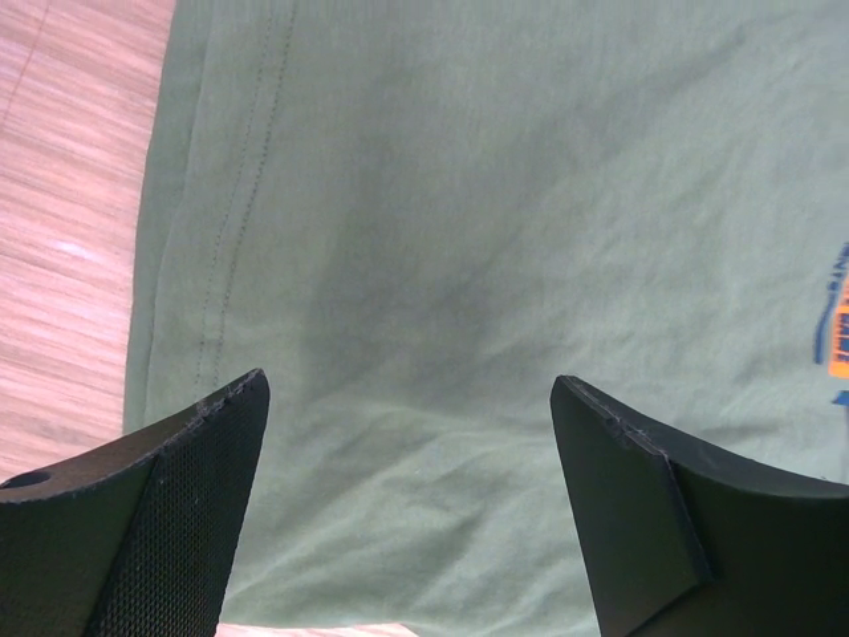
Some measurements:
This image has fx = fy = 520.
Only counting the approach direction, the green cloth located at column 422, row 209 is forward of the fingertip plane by 0.061 meters.
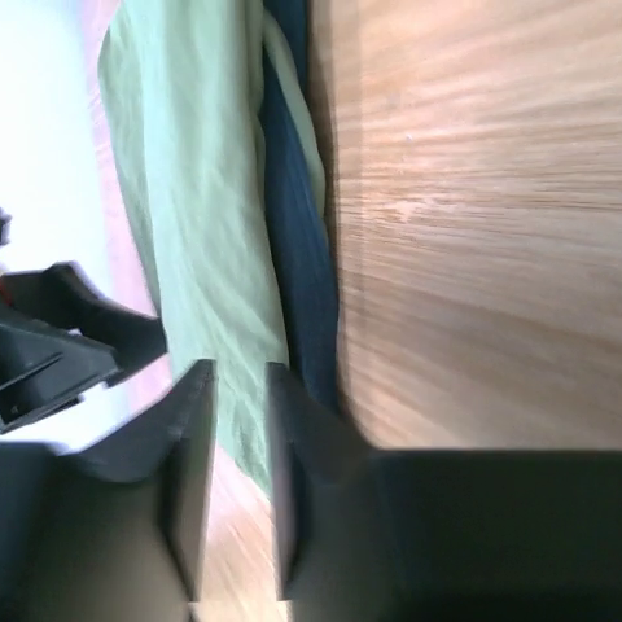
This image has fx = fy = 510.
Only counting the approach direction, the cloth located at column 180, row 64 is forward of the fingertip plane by 0.098 meters.
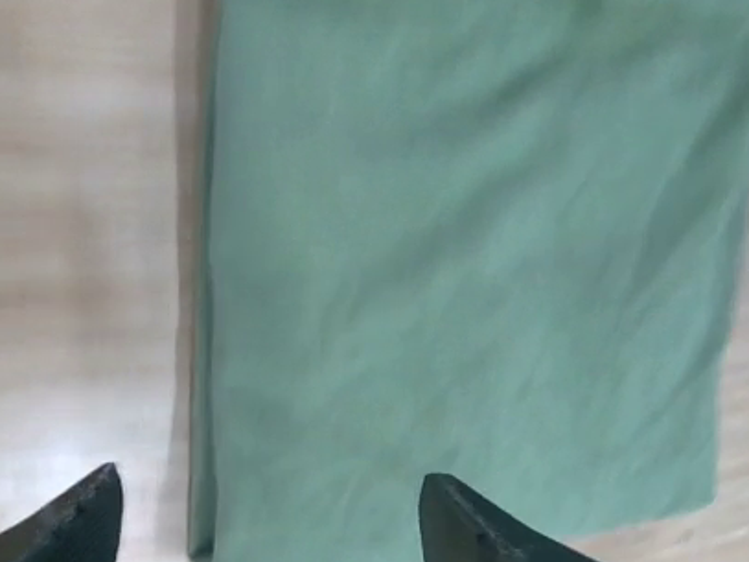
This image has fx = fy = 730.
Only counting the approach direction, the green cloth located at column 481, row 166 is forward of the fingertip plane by 0.115 meters.
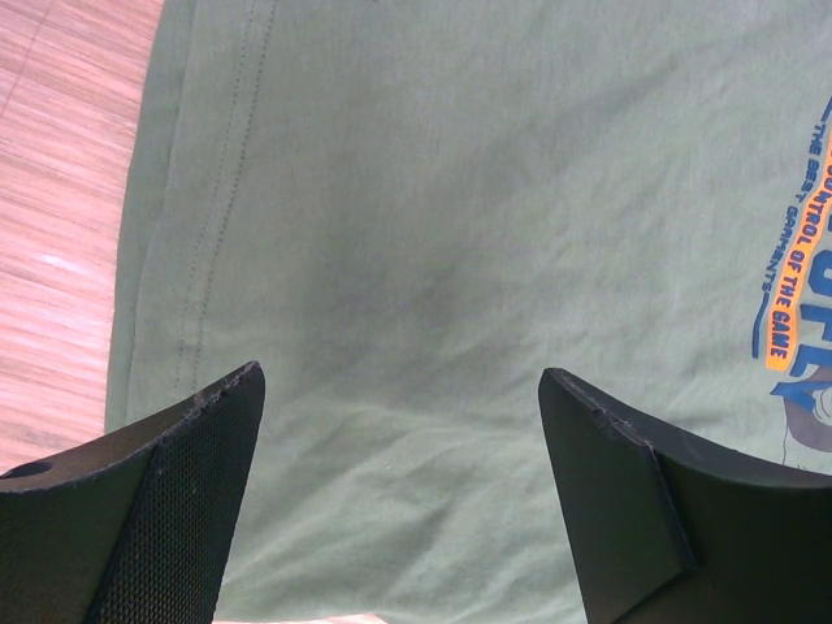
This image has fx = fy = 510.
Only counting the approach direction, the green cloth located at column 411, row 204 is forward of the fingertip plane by 0.069 meters.
